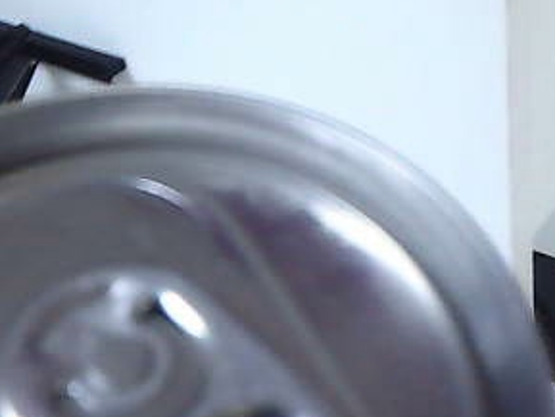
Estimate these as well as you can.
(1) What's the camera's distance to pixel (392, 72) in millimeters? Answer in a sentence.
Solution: Pixel (392, 72) appears at a camera distance of 350 mm.
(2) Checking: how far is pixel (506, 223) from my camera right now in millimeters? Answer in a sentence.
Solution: The image puts pixel (506, 223) at a depth of 380 mm.
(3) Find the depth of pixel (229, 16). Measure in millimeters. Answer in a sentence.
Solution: Pixel (229, 16) is at a depth of 379 mm.
